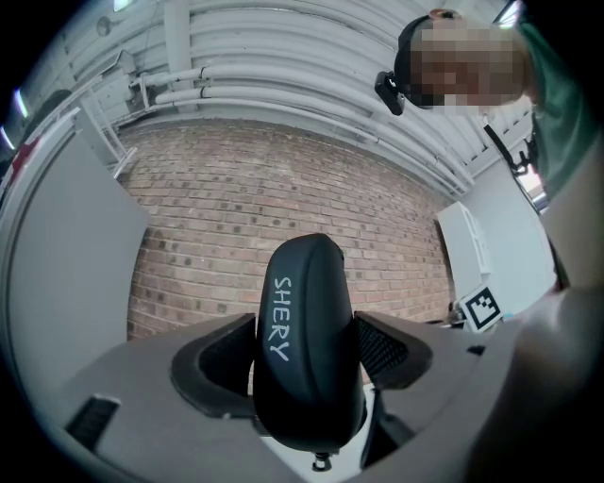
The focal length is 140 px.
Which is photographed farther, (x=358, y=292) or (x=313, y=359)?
(x=358, y=292)

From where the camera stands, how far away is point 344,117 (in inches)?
36.19

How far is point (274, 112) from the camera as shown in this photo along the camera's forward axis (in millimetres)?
962

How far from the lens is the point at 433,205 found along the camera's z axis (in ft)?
4.041

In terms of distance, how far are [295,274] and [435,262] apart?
139.0 centimetres

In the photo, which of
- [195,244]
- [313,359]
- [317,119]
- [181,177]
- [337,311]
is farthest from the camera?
[317,119]

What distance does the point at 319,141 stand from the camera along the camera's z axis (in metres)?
1.047

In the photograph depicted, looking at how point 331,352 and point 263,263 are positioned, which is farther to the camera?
point 263,263

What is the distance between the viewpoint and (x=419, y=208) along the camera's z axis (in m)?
1.099

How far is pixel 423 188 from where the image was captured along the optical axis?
128.7cm

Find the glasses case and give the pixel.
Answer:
(305, 339)

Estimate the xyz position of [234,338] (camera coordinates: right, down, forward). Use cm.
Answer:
(-4.3, 6.1, 7.4)

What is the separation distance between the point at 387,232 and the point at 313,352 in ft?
3.196

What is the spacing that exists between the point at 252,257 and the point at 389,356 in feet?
2.014

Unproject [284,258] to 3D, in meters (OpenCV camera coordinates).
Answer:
(-0.015, 0.013, 0.108)

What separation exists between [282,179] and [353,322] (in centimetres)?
83.4

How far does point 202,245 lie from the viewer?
56.6 cm

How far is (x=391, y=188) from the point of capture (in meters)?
1.066
